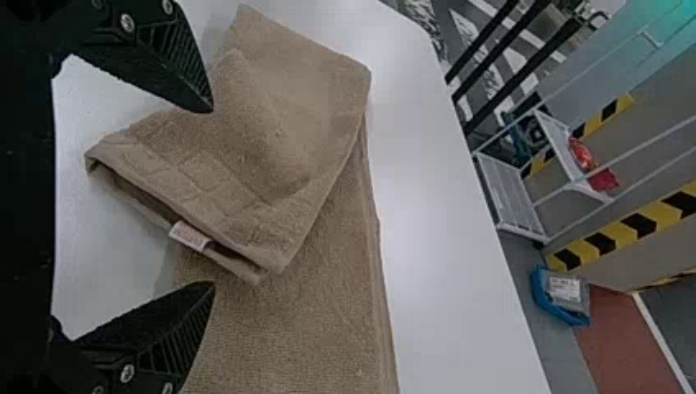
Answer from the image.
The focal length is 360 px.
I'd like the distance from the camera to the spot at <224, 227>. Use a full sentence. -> From where the picture was taken, the spot at <224, 227> is about 248 millimeters away.
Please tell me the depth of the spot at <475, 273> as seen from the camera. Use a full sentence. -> From the viewpoint of this photo, the spot at <475, 273> is 392 millimeters away.
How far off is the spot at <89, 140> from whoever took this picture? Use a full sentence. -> The distance from the camera to the spot at <89, 140> comes out to 260 millimeters.
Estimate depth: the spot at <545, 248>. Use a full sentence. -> The camera sees the spot at <545, 248> at a depth of 2053 millimeters.
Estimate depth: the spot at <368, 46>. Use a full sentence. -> Along the camera's viewing axis, the spot at <368, 46> is 586 millimeters out.
